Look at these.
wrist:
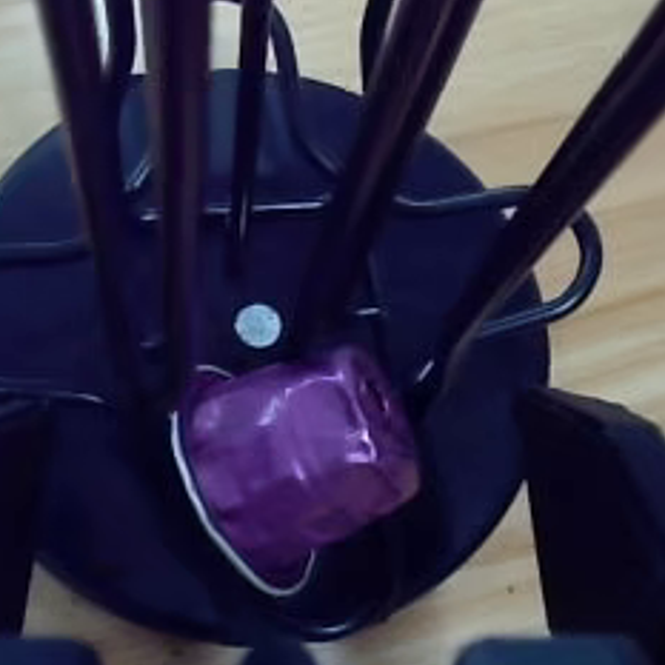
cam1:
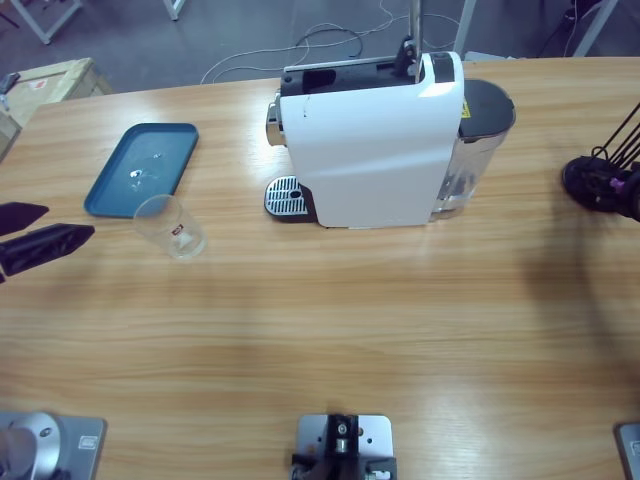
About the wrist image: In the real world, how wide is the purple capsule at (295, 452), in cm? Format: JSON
{"value_cm": 3.1}
